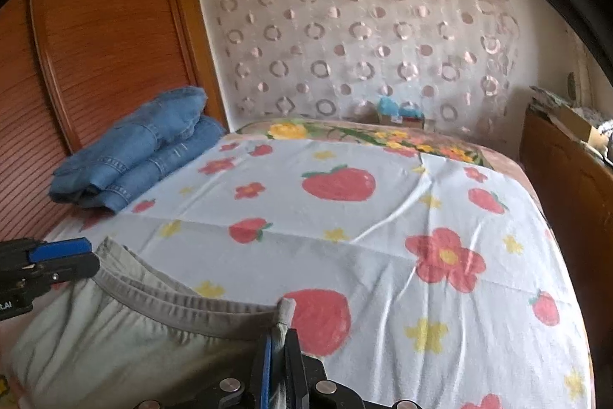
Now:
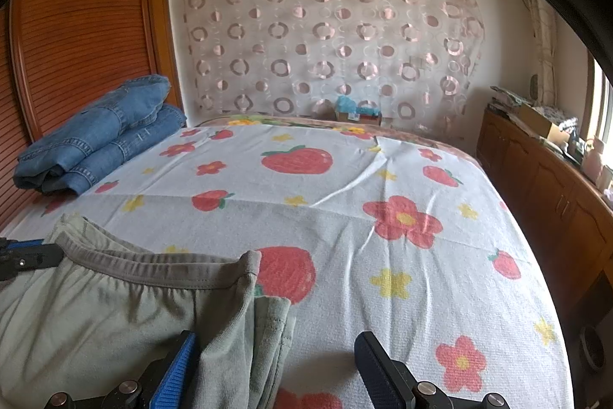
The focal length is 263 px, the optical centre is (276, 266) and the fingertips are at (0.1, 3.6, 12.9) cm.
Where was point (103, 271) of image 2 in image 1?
[138, 310]
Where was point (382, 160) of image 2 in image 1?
[427, 183]
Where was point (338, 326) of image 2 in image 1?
[367, 382]
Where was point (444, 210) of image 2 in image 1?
[489, 244]
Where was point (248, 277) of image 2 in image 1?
[279, 327]
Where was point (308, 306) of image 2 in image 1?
[340, 359]
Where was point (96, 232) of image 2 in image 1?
[131, 259]
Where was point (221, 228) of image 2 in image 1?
[257, 265]
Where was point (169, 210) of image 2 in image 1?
[206, 240]
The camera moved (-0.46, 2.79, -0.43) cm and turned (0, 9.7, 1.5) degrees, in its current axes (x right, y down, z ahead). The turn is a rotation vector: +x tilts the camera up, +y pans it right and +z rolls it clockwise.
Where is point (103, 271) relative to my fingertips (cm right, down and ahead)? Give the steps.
Match in image 1: (138, 310)
Lens distortion: too large to triangulate
Depth ≈ 14.1 cm
Right of the camera ≈ -11.0 cm
Down from the camera ≈ 0.3 cm
From the fingertips = (right, down, depth) − fingertips = (-11.0, 0.3, 14.1) − (0.1, 3.6, 12.9) = (-11.1, -3.3, 1.2) cm
Would closing now pinch that exact spot? no
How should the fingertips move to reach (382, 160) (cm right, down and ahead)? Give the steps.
Match in image 1: (427, 183)
Lens distortion: noticeable, but triangulation still works here
Corrected for the turn = (427, 183) rotated by (0, -9.7, -1.5) degrees = (371, 186)
Shift in y = 186 − 160 = 26 px
Pixels from centre = 186 − 266 = -80 px
Depth = (focal length × move down − pixels from centre × move ahead) / shift = (263 × 2.79 − (-80) × (-0.43)) / 26 = (733.77 − 34.4) / 26 = 699.37 / 26 = 26.9 cm
Right of the camera ≈ 12.4 cm
Down from the camera ≈ -12.4 cm
From the fingertips = (right, down, depth) − fingertips = (12.4, -12.4, 26.9) − (0.1, 3.6, 12.9) = (12.3, -16.0, 14.0) cm
Would closing now pinch that exact spot? no
